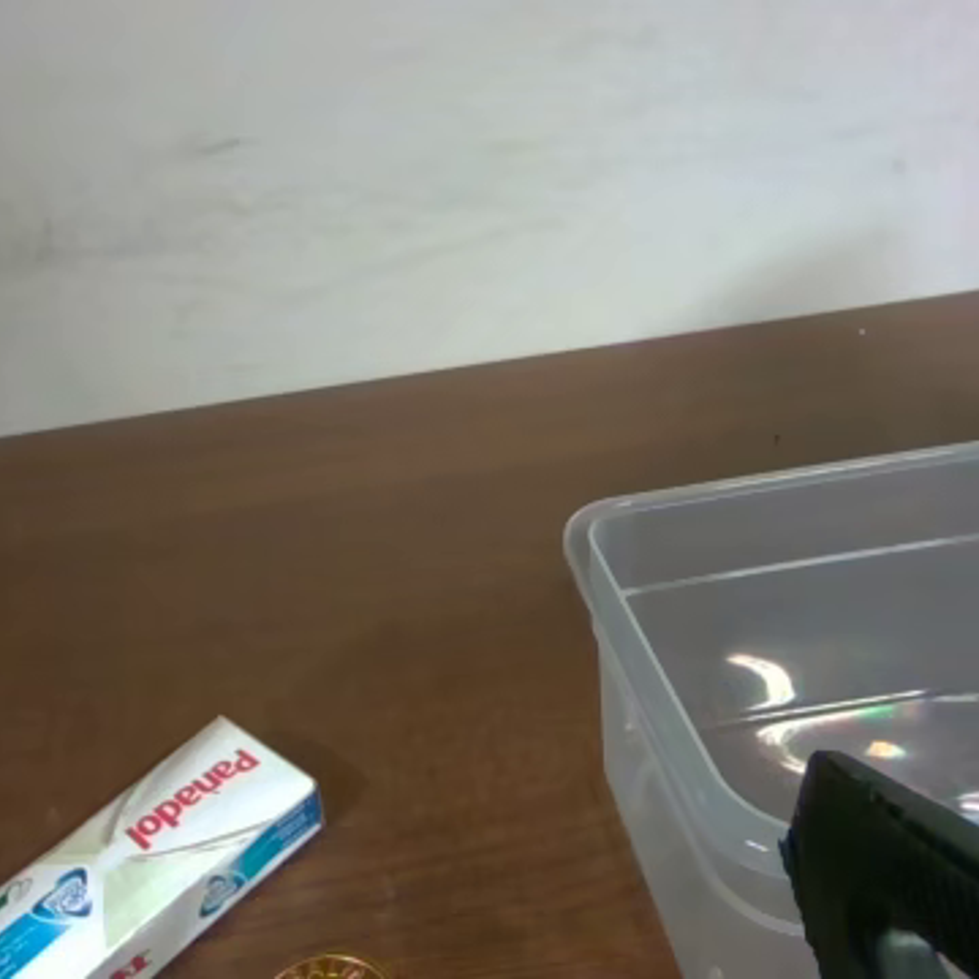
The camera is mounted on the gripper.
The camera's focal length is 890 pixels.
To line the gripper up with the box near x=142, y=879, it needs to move 0.067 meters to the left.
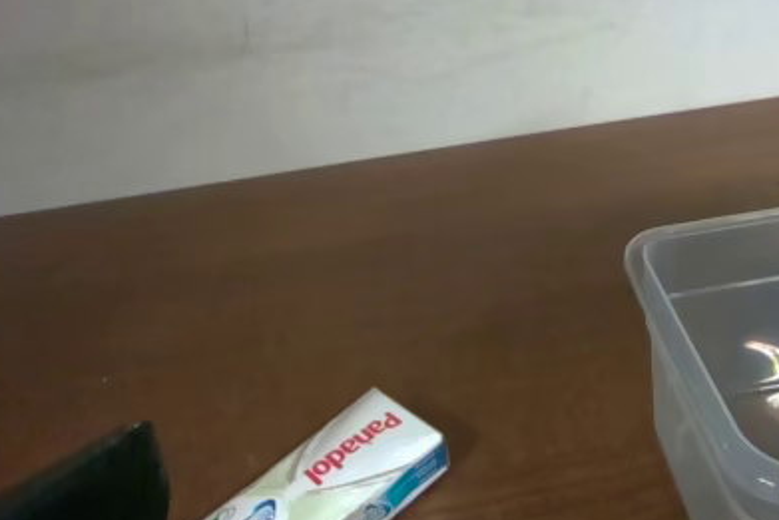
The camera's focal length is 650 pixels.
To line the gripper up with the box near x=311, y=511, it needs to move 0.068 meters to the left.
